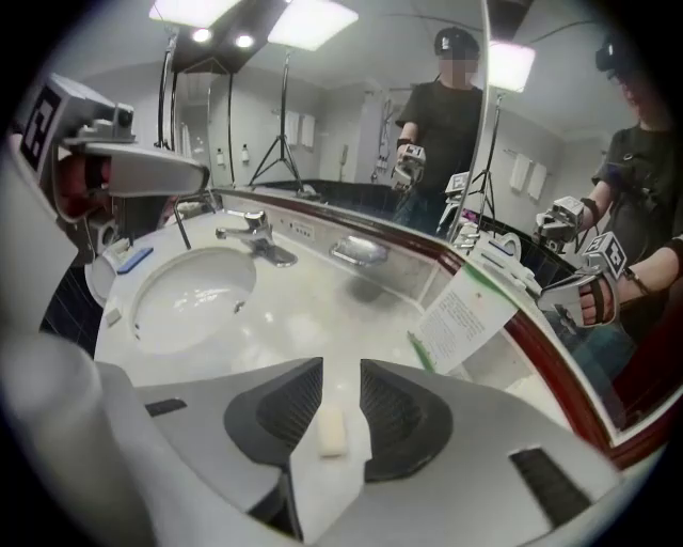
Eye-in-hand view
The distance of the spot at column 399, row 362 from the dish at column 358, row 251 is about 8.1 inches.
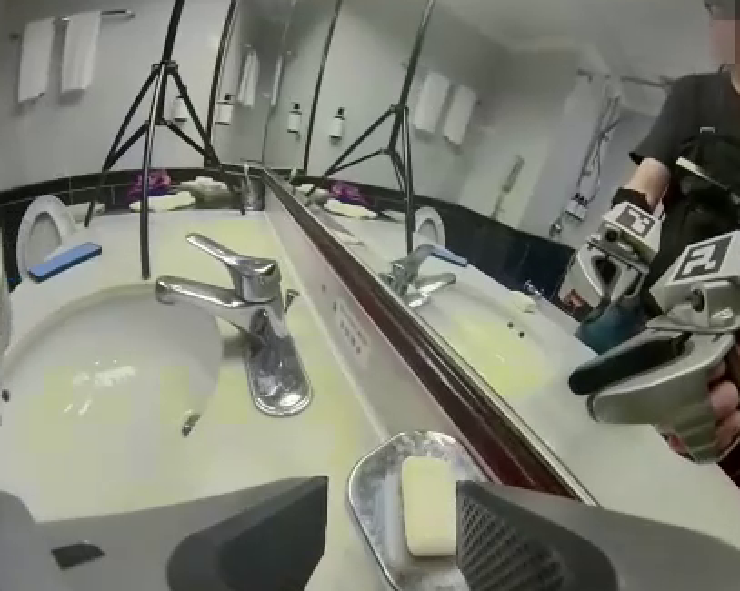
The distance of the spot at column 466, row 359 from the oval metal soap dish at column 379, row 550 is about 5.3 inches.
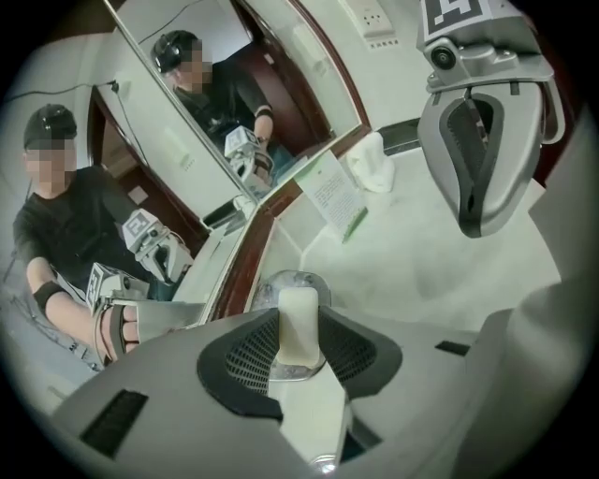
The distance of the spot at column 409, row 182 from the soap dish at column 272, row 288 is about 14.3 inches.
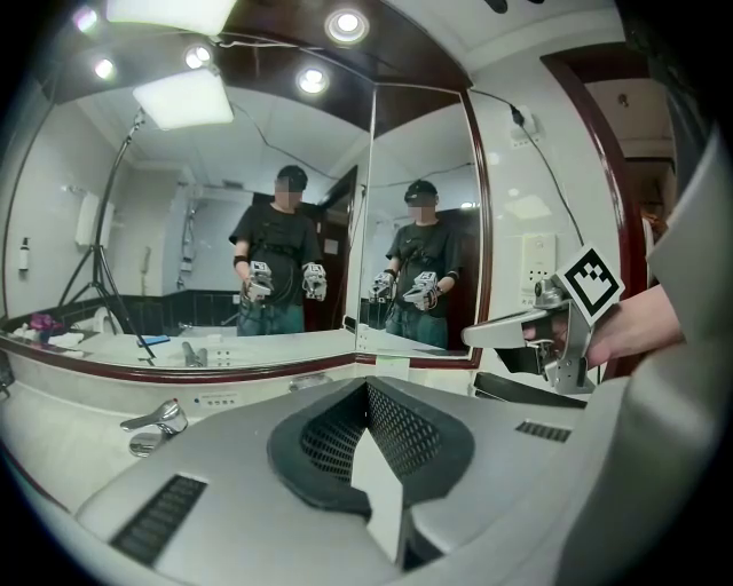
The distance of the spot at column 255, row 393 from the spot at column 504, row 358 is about 19.2 inches.
